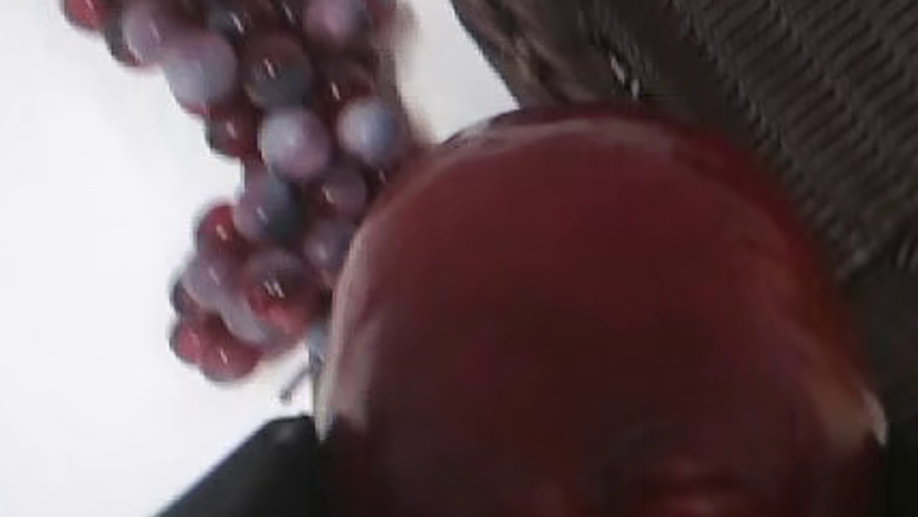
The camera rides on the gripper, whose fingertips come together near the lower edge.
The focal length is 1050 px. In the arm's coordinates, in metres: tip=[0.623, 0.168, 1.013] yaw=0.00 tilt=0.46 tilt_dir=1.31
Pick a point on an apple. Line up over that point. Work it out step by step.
Apple: at (599, 445)
Spot straight below the gripper: (597, 493)
Error right in the image ≈ -0.004 m
Error up in the image ≈ 0.010 m
Image right, in the arm's axes = (cos(yaw), sin(yaw)) = (cos(0.00), sin(0.00)) = (1.000, 0.000)
Image up, in the arm's axes = (-sin(yaw), cos(yaw)) = (0.000, 1.000)
Move = error right × image right + error up × image up = -0.004 × (1.000, 0.000) + 0.010 × (0.000, 1.000) = (-0.004, 0.010) m
Goal = tip + move = (0.623, 0.168) + (-0.004, 0.010) = (0.619, 0.178) m
Distance to move = √((-0.004)² + 0.010²) = 0.011 m
Already lined up (within 0.02 m)? 0.011 < 0.02, so yes
